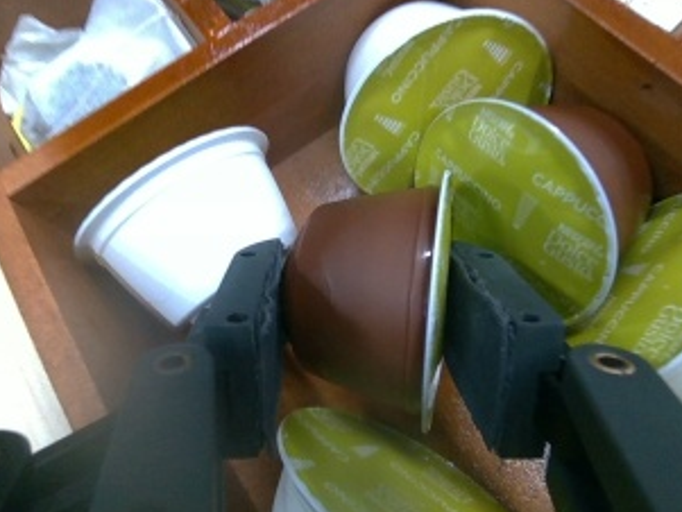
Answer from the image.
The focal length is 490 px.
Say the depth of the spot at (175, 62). About 108 mm.
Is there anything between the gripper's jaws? Yes, a brown capsule with a green foil top is between the jaws.
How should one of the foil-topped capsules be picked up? Gently, by its sides, without piercing the foil.
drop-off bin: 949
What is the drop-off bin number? The drop-off bin number is 949.
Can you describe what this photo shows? A wooden box with compartments is seen from above, with white and brown capsules in one section, several of them with green foil tops. A dark two-jawed gripper reaches in from the bottom of the view. Some white packets lie in another section at the top left.
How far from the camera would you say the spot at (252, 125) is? About 130 mm.
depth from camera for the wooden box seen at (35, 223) About 103 mm.
